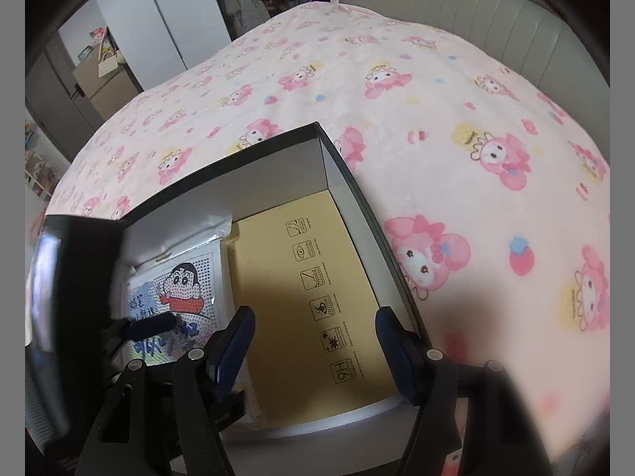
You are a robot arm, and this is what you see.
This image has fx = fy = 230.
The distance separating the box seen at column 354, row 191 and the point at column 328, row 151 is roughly 5 cm.
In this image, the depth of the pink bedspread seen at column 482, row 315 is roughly 13 cm.
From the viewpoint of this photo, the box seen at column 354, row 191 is 14 cm away.
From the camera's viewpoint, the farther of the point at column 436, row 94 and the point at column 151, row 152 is the point at column 151, row 152.
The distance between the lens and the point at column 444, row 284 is 16 cm.
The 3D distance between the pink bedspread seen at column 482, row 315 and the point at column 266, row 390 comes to 18 cm.
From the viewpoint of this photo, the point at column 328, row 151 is 17 cm away.
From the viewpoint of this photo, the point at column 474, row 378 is 6 cm away.
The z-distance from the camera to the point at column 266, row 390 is 16 cm.
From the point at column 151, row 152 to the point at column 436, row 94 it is 55 cm.
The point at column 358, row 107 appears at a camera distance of 27 cm.
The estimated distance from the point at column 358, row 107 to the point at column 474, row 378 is 33 cm.
